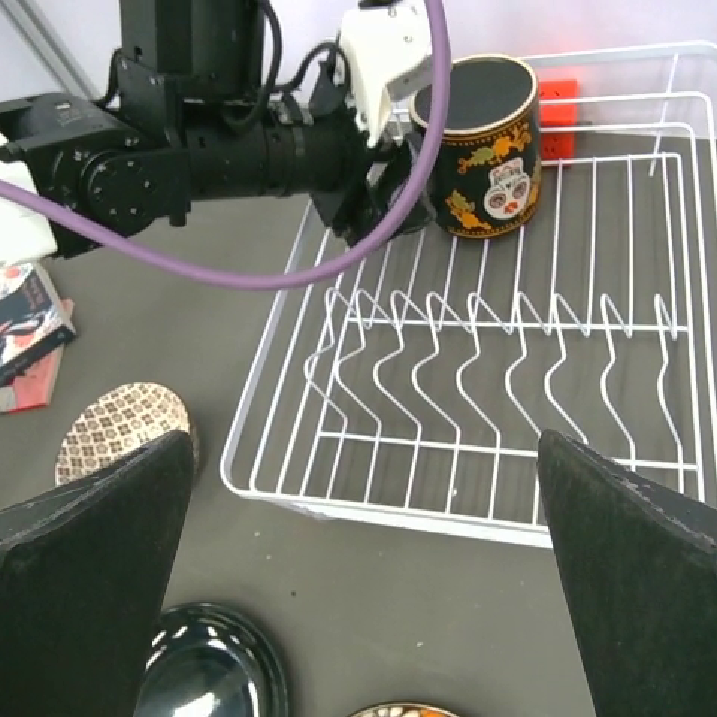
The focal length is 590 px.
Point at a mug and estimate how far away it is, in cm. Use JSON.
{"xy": [487, 175], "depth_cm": 46.3}
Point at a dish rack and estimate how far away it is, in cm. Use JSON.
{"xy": [407, 381], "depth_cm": 48.9}
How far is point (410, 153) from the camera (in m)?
0.364
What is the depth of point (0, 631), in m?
0.072
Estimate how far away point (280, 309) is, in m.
0.554
